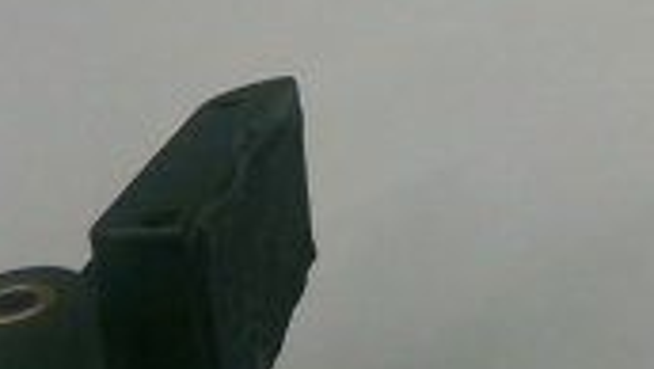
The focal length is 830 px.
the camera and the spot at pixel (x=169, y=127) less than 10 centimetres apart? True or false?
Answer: False
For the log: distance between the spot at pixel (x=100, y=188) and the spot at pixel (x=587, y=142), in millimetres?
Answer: About 114 millimetres
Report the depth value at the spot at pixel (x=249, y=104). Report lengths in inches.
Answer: About 4.0 inches
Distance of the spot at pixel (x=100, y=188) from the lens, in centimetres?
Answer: About 20.0 centimetres
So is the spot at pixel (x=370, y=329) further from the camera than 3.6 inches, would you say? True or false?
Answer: True
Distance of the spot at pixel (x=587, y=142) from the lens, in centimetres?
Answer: About 19.5 centimetres
